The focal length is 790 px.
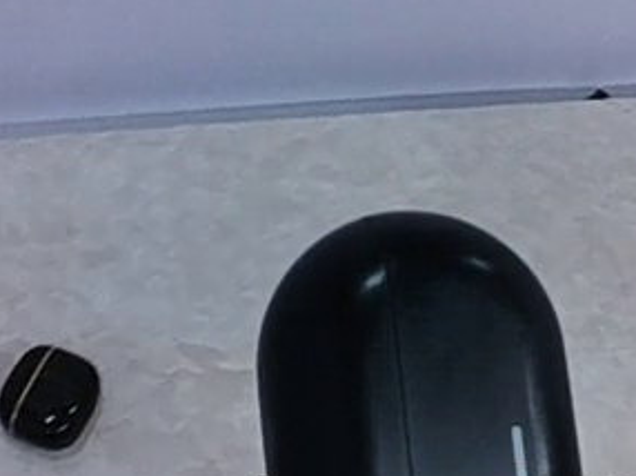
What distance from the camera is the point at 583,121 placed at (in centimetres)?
67.9

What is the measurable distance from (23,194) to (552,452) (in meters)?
0.454

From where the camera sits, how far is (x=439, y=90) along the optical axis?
68.6cm

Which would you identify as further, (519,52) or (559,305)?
(519,52)

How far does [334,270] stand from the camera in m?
0.094

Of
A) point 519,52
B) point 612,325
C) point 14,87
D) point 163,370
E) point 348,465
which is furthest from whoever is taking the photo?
point 519,52

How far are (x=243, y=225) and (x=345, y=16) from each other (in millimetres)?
202

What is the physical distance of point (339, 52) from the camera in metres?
0.621

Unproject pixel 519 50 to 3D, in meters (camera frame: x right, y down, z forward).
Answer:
(0.184, -0.171, 0.689)

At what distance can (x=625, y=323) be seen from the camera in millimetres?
496

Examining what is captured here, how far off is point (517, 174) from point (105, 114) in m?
0.321

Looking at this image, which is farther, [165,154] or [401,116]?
[401,116]

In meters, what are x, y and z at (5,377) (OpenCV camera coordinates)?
(-0.164, 0.075, 0.388)

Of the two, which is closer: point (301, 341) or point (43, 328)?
point (301, 341)

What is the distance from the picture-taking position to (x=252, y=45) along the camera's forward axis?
1.923ft

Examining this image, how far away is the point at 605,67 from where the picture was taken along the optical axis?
75.1 cm

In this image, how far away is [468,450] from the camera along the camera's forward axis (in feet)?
0.283

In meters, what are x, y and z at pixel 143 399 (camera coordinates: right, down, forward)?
(-0.091, 0.084, 0.397)

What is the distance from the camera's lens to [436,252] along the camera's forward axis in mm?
94

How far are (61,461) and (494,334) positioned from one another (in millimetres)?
321

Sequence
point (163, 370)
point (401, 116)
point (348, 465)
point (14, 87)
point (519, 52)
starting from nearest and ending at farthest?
1. point (348, 465)
2. point (163, 370)
3. point (14, 87)
4. point (401, 116)
5. point (519, 52)

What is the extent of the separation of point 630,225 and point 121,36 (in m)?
0.408

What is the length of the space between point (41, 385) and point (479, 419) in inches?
12.54
